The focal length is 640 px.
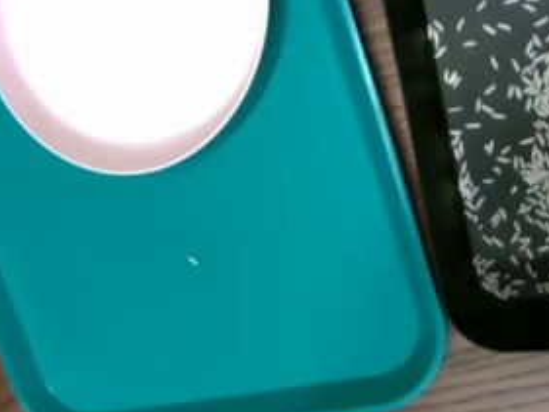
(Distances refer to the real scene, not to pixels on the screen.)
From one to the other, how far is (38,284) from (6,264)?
2.8 centimetres

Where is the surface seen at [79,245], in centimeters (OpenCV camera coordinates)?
(-12.5, 2.5, 40.4)

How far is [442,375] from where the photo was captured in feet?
1.09

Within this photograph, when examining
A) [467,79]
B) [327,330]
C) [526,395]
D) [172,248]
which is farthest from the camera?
[172,248]

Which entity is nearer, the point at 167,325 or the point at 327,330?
the point at 327,330

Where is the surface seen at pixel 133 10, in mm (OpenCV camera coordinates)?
(-77, -107, 346)

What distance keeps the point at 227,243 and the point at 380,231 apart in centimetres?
8.9

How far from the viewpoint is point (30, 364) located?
443 mm

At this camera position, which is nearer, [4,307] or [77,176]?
[77,176]

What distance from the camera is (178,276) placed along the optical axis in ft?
1.25

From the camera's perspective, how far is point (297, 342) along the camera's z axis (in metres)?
0.36

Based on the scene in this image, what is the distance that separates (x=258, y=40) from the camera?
0.31 m

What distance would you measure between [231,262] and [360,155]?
100 mm

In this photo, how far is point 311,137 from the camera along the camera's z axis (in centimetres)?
32.8

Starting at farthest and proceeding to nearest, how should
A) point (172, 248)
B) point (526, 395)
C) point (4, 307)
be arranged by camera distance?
1. point (4, 307)
2. point (172, 248)
3. point (526, 395)

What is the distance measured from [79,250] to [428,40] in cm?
25.0

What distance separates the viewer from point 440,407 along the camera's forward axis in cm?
33.8

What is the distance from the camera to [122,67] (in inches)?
14.05

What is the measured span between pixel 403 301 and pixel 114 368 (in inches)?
7.96

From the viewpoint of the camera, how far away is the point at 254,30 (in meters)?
0.32

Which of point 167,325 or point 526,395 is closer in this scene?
point 526,395

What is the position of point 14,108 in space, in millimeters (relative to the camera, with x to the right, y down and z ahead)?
(-154, -58, 376)

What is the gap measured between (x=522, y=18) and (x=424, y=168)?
79 mm
